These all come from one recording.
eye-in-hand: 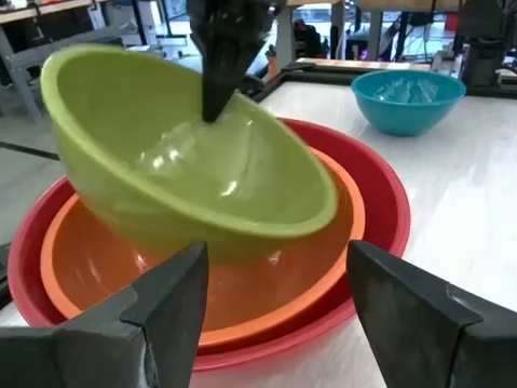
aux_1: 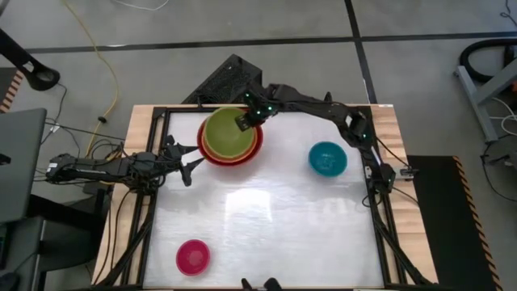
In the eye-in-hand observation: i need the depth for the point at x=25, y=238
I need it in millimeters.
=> 217 millimeters
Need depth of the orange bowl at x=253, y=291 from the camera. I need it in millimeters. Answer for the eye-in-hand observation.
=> 271 millimeters
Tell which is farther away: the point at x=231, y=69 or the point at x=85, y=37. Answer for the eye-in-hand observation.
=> the point at x=85, y=37
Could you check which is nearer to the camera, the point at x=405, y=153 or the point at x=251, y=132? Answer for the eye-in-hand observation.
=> the point at x=251, y=132
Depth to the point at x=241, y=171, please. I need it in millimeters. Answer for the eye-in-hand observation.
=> 273 millimeters
